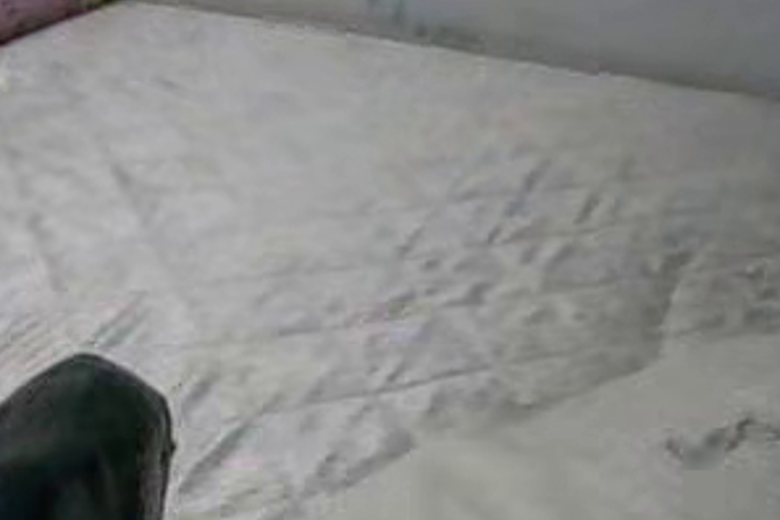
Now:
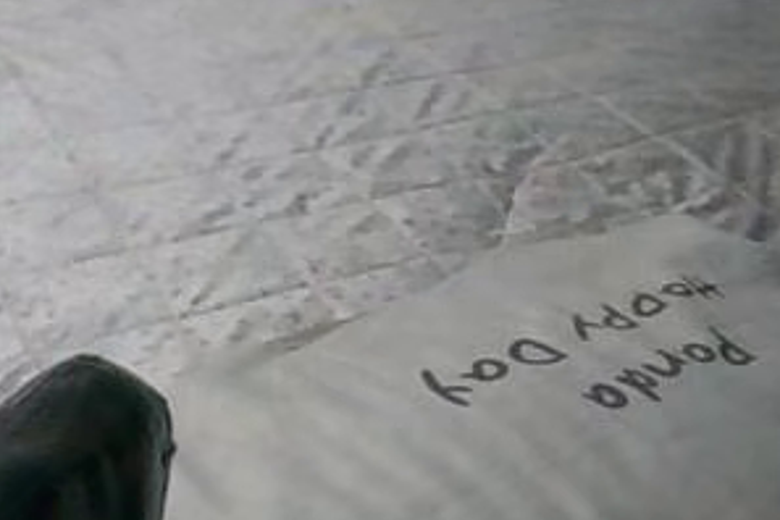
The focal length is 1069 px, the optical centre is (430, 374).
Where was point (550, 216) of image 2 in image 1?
[707, 317]
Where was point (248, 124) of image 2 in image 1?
[423, 221]
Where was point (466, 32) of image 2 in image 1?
[614, 145]
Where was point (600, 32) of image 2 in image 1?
[740, 149]
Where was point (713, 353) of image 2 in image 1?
out of view
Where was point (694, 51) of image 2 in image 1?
out of view
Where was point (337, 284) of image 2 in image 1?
[517, 368]
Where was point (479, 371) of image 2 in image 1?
[710, 443]
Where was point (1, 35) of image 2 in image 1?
[194, 133]
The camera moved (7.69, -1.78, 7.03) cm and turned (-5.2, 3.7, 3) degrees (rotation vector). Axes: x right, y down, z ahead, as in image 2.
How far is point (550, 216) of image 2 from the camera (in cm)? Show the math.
Match in image 1: (707, 317)
Lens distortion: small
With the camera's turn undone = (707, 317) rotated by (5.2, -3.7, -3) degrees = (631, 208)
Shift in x = 631 - 550 = 81 px
Pixels from centre = 631 - 430 = 201 px
Depth = (focal length * move right - pixels from centre * move ahead) / shift = (1069 * 7.69 - 201 * 7.03) / 81 = (8220.61 - 1413.03) / 81 = 6807.58 / 81 = 84.0 cm
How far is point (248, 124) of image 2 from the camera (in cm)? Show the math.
Match in image 1: (423, 221)
Lens distortion: small
With the camera's turn undone = (423, 221) rotated by (5.2, -3.7, -3) degrees = (342, 122)
Shift in x = 342 - 248 = 94 px
Pixels from centre = 342 - 430 = -88 px
Depth = (focal length * move right - pixels from centre * move ahead) / shift = (1069 * 7.69 - (-88) * 7.03) / 94 = (8220.61 - (-618.64)) / 94 = 8839.25 / 94 = 94.0 cm
